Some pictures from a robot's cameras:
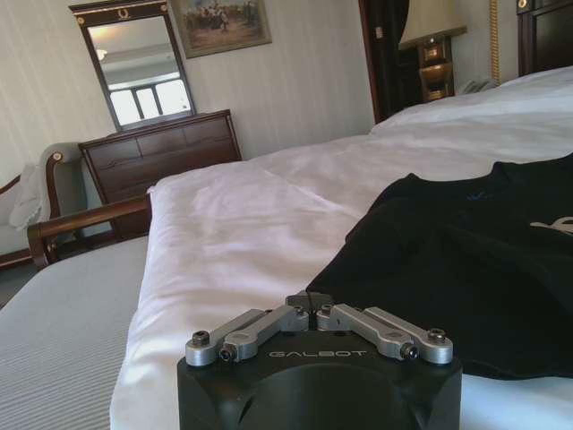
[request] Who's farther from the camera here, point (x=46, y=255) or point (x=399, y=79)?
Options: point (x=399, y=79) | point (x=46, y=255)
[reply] point (x=399, y=79)
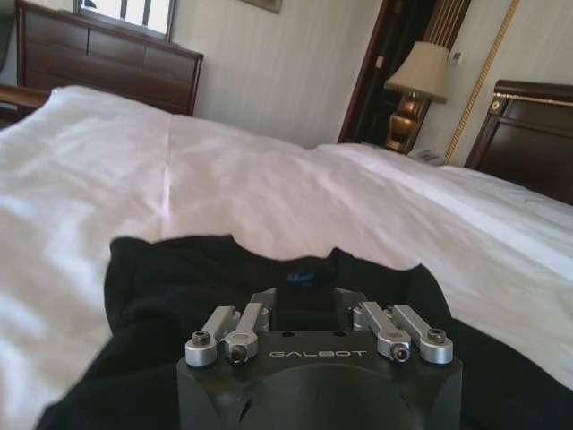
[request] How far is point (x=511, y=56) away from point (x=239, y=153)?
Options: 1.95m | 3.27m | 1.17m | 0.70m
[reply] 1.95m
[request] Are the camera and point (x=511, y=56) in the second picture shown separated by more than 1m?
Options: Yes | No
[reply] Yes
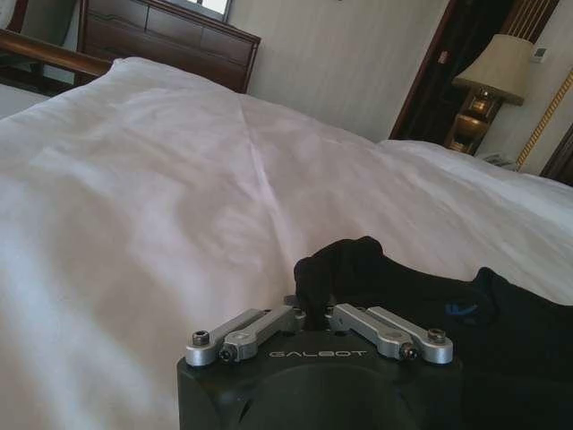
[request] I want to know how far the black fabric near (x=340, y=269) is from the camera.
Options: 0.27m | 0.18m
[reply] 0.27m
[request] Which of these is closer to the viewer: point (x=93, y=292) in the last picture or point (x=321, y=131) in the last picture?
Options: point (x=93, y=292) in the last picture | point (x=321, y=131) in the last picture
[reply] point (x=93, y=292) in the last picture
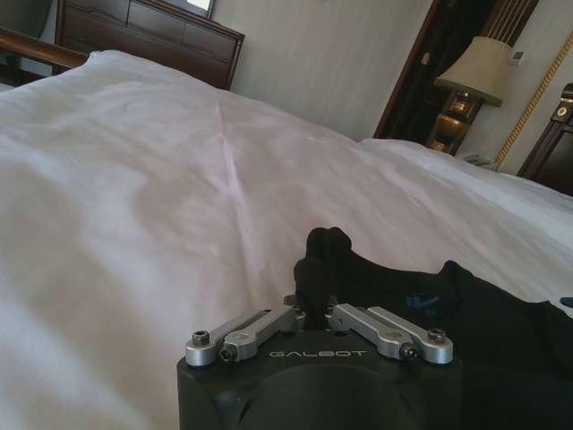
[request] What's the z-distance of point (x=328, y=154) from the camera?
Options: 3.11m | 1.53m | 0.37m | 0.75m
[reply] 0.75m
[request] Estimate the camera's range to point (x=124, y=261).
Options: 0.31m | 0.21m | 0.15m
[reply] 0.21m
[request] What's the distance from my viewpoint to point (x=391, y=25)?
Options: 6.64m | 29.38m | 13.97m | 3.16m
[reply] 3.16m
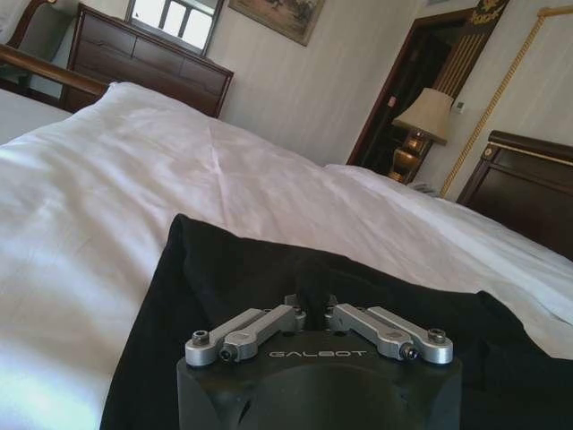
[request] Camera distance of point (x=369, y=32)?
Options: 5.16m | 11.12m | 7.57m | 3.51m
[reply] 3.51m
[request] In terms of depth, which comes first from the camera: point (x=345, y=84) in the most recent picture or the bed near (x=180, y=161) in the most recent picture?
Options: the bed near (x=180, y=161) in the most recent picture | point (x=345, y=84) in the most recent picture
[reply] the bed near (x=180, y=161) in the most recent picture
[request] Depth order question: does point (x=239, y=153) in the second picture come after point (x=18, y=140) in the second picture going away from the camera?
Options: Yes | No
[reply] Yes
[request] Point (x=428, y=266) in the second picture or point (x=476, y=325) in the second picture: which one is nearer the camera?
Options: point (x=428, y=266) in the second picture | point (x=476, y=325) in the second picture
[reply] point (x=476, y=325) in the second picture
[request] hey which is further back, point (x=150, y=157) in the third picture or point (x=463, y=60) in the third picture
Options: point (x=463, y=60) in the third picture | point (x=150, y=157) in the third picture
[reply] point (x=463, y=60) in the third picture
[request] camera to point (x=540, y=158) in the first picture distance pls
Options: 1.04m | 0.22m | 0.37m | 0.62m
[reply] 0.62m
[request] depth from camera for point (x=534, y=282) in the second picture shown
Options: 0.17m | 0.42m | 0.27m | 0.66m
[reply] 0.66m
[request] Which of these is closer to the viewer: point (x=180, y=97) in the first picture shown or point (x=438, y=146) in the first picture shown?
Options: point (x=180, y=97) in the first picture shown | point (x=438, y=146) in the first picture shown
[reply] point (x=438, y=146) in the first picture shown
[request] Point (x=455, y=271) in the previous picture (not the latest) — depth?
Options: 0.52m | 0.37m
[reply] 0.37m
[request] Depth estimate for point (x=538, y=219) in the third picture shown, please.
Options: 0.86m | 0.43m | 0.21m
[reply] 0.86m
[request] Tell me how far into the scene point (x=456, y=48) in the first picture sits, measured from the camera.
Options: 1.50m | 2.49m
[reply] 2.49m
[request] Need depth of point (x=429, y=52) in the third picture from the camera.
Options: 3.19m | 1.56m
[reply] 3.19m
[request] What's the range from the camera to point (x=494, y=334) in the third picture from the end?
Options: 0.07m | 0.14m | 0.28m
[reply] 0.28m
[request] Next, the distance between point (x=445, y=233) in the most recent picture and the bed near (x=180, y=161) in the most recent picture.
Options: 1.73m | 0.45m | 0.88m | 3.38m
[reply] 0.88m
